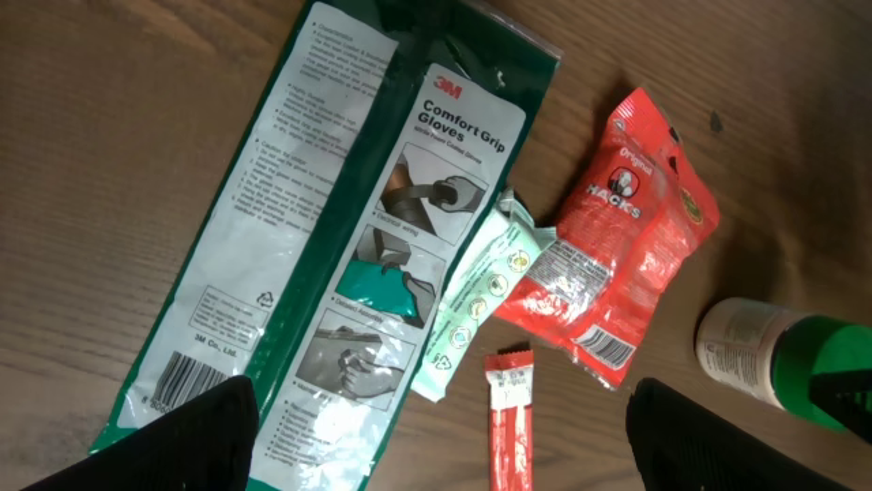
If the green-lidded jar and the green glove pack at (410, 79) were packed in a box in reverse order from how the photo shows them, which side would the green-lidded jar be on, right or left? left
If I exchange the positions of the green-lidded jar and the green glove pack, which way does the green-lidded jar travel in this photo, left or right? left
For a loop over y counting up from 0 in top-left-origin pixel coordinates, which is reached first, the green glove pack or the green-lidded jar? the green glove pack
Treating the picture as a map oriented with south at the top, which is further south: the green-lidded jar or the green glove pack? the green glove pack
